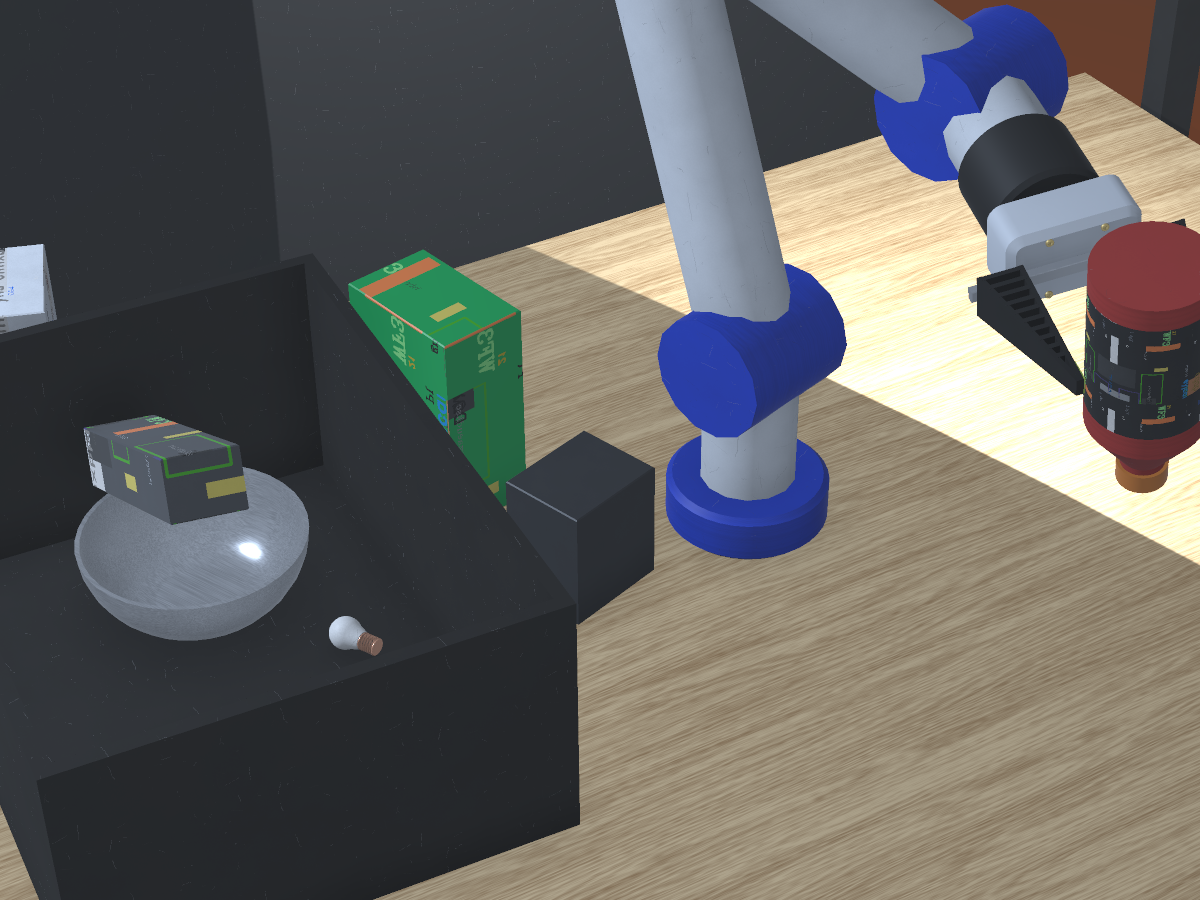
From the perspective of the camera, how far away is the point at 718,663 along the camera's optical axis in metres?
1.519

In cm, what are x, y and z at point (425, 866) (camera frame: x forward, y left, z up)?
(136.6, 9.9, -23.7)

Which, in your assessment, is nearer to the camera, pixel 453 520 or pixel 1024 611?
pixel 453 520

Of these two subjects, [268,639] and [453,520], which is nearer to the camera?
[453,520]

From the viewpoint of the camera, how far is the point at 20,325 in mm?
1543

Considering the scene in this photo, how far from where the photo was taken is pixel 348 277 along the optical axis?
7.145 ft

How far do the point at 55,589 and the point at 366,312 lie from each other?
0.273 meters

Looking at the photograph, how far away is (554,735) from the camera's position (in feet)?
4.446

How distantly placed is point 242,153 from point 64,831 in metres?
0.938

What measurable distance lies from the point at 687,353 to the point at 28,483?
1.449 ft

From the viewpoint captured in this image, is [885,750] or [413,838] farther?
[885,750]

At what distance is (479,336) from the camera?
5.088 feet

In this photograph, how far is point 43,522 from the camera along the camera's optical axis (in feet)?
5.253

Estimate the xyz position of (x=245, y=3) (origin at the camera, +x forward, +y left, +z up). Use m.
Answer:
(1.975, 0.292, 0.367)

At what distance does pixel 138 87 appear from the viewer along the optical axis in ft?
6.448

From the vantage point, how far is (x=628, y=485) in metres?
1.526

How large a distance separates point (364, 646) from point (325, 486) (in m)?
0.186

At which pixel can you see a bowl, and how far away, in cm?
(194, 562), 159.0 cm
